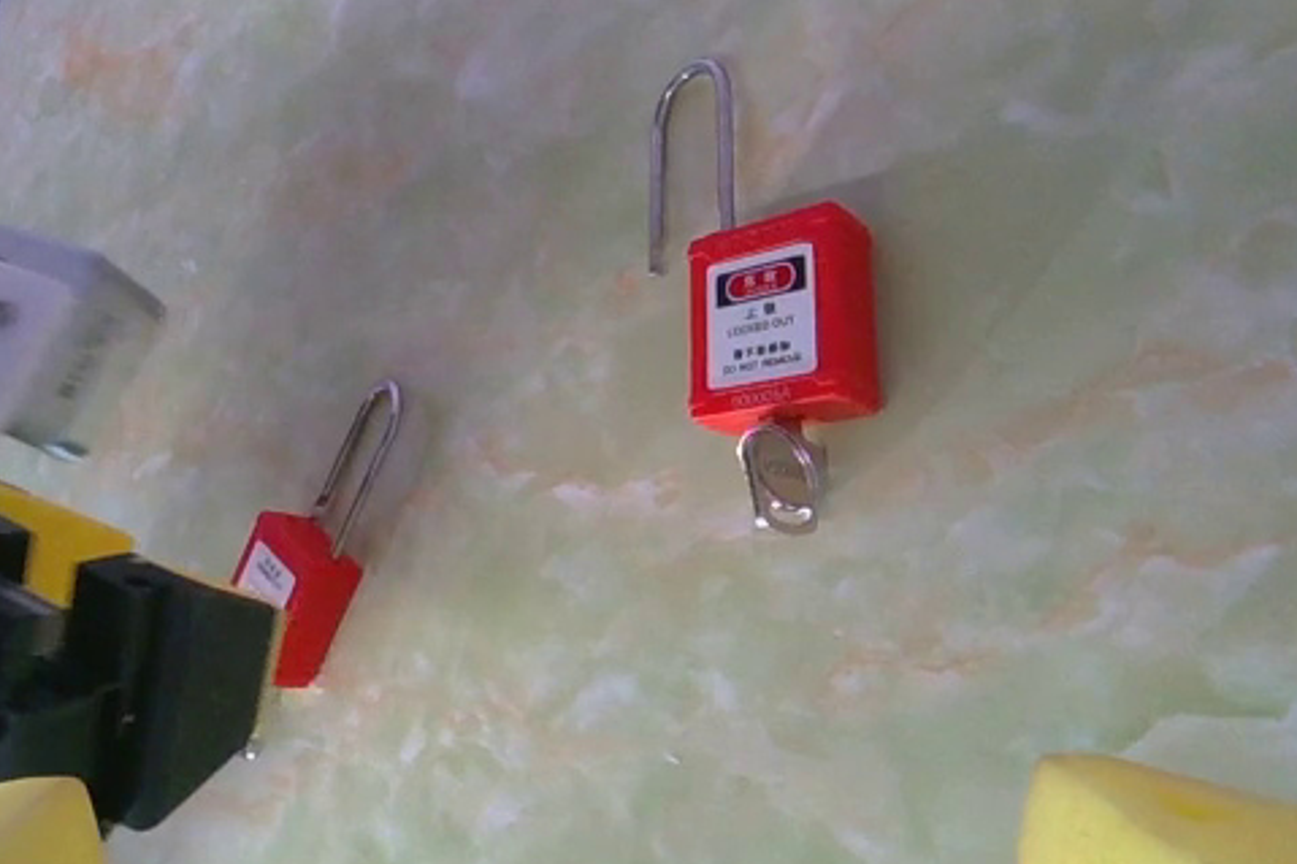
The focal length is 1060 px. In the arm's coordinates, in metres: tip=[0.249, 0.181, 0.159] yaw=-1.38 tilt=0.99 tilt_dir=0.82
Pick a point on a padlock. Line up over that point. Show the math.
Padlock: pixel (781, 288)
Going straight down, the gripper lands at: (1080, 765)
Gap right in the image ≈ -0.040 m
Gap up in the image ≈ 0.102 m
Image right, in the arm's axes = (cos(yaw), sin(yaw)) = (cos(-1.38), sin(-1.38)) = (0.190, -0.982)
Image up, in the arm's axes = (-sin(yaw), cos(yaw)) = (0.982, 0.190)
Move = gap right × image right + gap up × image up = -0.040 × (0.190, -0.982) + 0.102 × (0.982, 0.190) = (0.093, 0.059) m
Goal = tip + move = (0.249, 0.181) + (0.093, 0.059) = (0.342, 0.240) m
Length of the move = √(0.093² + 0.059²) = 0.110 m
Lined up before the move (within 0.02 m)? 0.110 ≥ 0.02, so no
